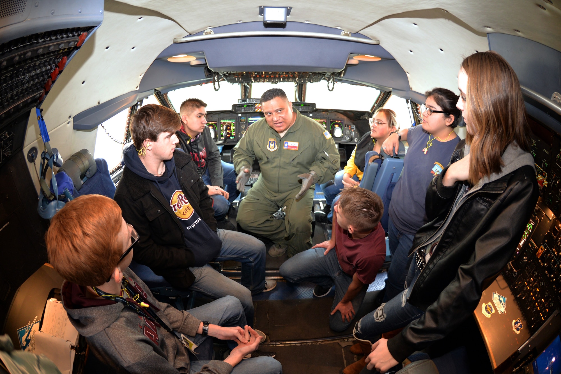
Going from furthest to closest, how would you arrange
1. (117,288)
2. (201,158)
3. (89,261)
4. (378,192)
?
(201,158) → (378,192) → (117,288) → (89,261)

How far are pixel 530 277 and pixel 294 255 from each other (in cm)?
173

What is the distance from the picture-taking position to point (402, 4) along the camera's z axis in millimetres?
2021

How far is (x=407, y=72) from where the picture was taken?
11.6ft

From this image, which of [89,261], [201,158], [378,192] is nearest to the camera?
[89,261]

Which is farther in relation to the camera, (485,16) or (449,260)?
(485,16)

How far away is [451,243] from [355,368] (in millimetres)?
1150

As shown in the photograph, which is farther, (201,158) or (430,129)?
(201,158)

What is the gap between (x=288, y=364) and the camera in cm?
232

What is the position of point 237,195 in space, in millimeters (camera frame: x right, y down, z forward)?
(-574, 113, 4527)

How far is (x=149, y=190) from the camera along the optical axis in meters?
2.02

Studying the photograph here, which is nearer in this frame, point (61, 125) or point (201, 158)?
point (61, 125)

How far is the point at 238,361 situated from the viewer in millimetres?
1723

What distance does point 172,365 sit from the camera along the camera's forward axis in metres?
1.46

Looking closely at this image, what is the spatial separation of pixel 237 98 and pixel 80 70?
3284mm

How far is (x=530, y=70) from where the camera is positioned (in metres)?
1.70

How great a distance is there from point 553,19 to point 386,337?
6.20ft

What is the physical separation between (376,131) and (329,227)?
4.14 ft

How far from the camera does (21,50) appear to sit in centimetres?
133

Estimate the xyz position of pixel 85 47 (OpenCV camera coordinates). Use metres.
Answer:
(-1.25, -0.89, 2.17)

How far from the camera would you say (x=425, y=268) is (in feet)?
5.12

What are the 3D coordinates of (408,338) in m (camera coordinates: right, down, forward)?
(0.55, 0.65, 1.45)

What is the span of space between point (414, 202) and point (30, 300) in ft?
7.43
